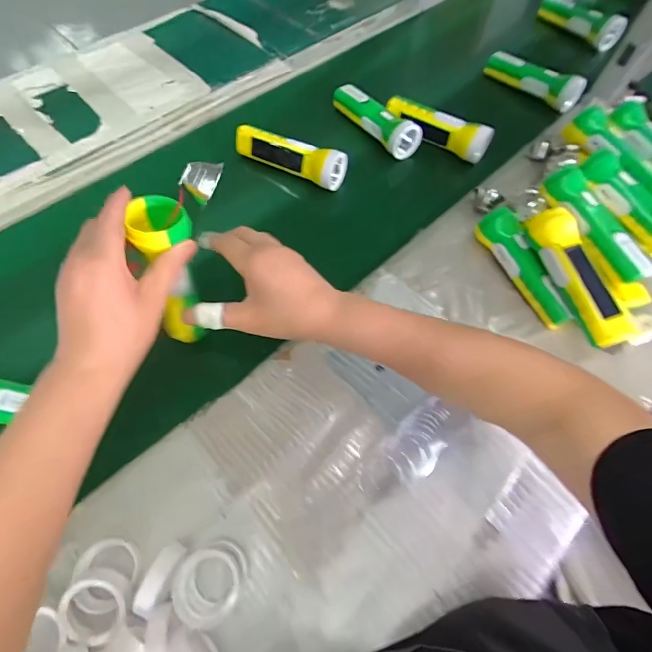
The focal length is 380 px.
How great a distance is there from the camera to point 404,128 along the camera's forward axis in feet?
1.867

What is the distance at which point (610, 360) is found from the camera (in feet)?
1.495

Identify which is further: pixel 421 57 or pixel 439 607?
pixel 421 57

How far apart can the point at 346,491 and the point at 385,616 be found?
4.07 inches

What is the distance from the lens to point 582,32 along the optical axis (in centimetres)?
74.8

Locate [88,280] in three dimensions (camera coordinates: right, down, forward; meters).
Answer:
(-0.162, -0.031, 0.259)

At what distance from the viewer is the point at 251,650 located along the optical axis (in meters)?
0.318

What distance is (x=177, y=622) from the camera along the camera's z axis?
0.303 metres

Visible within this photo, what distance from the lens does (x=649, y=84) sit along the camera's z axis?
734 mm

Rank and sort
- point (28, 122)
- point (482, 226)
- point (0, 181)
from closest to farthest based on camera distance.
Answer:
1. point (482, 226)
2. point (0, 181)
3. point (28, 122)

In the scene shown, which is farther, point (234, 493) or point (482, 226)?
point (482, 226)

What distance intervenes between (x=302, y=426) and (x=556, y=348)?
320mm

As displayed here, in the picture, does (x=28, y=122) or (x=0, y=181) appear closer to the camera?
(x=0, y=181)

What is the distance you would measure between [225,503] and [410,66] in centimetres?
97.8

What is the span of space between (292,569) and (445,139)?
0.611m

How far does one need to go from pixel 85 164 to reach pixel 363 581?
0.669 m

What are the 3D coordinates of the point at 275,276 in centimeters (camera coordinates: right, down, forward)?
(-4.2, -4.1, 31.5)

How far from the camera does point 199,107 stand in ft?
2.071

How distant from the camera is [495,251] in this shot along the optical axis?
0.485 metres

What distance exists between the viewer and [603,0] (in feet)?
3.213

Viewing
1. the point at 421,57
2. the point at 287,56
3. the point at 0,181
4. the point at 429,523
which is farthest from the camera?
the point at 421,57

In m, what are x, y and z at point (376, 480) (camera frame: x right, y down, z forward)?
(0.051, 0.154, 0.379)

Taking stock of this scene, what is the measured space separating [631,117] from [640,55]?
0.152 meters
